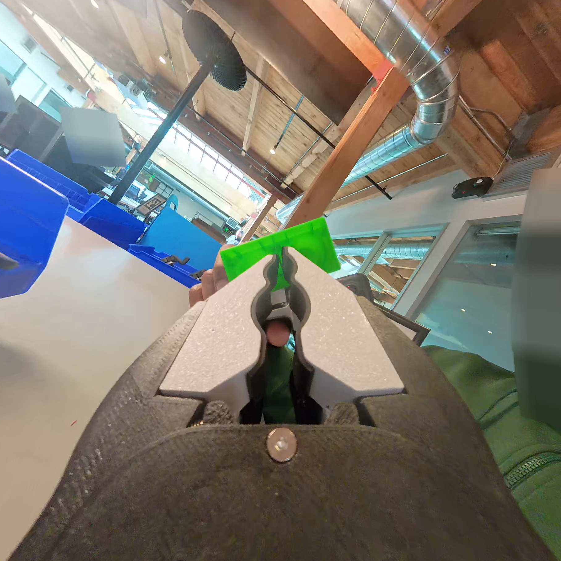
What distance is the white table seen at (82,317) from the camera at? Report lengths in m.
Estimated at 0.251 m.

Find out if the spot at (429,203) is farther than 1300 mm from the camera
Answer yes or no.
Yes.

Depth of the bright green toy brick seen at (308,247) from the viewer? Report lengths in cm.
The camera is 14.0 cm from the bright green toy brick seen at (308,247).

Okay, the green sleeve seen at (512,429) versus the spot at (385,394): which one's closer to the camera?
The closer one is the spot at (385,394).

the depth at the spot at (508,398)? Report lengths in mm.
It's roughly 297 mm from the lens.

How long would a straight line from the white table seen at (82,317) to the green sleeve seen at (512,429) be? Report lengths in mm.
Somewhere around 456 mm.

